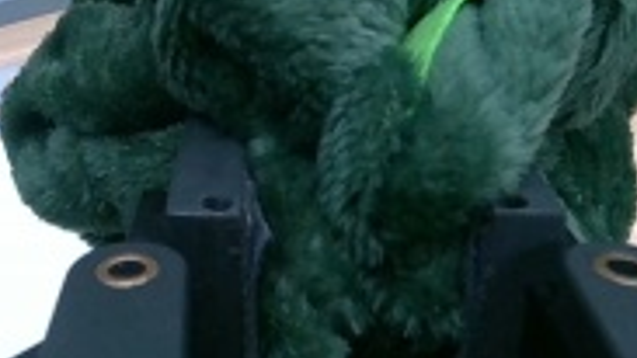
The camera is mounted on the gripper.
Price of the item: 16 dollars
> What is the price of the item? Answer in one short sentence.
The item's price is 16 dollars.
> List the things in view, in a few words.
Furry plush item, gripper fingers, metal-ringed holes
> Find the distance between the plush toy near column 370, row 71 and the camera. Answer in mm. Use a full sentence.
Looking through the camera, the plush toy near column 370, row 71 is about 74 mm away.
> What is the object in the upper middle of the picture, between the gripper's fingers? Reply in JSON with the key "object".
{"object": "plush toy"}
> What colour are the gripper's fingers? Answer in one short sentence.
The gripper's fingers are black.
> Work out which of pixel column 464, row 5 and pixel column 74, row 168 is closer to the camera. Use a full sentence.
Measured from the camera, the closer of pixel column 464, row 5 and pixel column 74, row 168 is pixel column 464, row 5.
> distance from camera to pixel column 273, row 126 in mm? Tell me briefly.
Pixel column 273, row 126 is at a depth of 84 mm.
